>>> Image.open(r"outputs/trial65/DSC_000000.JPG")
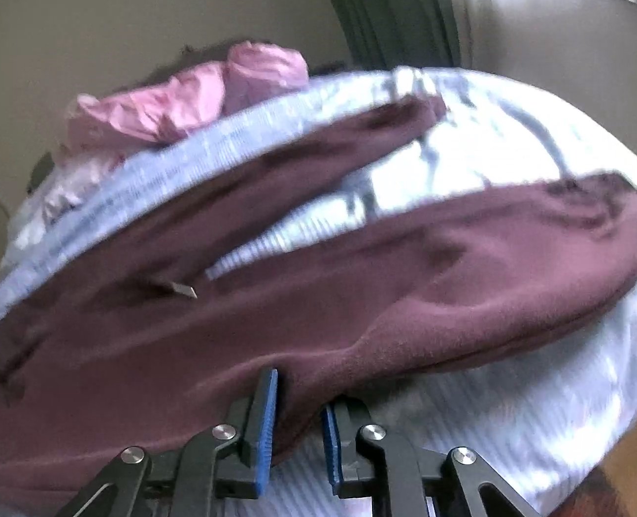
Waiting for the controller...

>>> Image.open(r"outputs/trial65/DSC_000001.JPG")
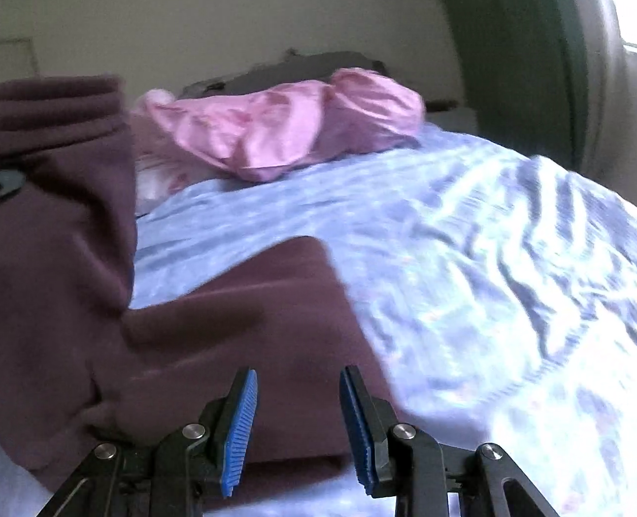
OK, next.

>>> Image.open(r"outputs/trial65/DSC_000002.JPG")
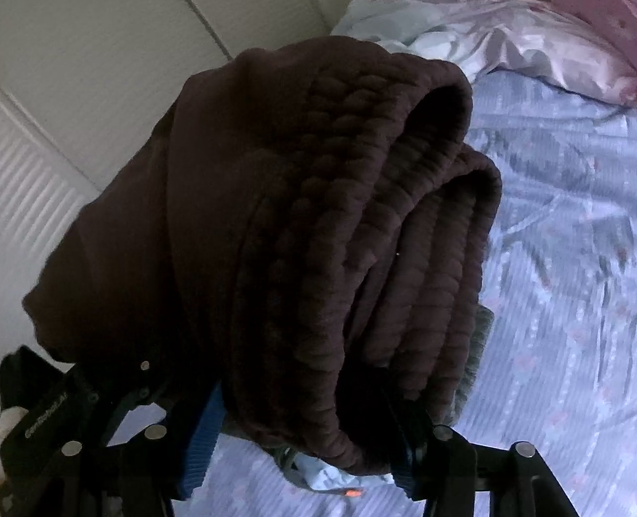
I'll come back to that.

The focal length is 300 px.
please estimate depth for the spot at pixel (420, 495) 2.3 in
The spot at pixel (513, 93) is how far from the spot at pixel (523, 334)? 16.9 in
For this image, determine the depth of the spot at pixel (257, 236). 3.3 in
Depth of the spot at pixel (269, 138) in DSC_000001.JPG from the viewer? 25.4 in
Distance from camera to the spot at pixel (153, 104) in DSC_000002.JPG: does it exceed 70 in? no
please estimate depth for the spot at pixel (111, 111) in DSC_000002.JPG 32.2 in
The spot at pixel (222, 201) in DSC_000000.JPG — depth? 14.8 in
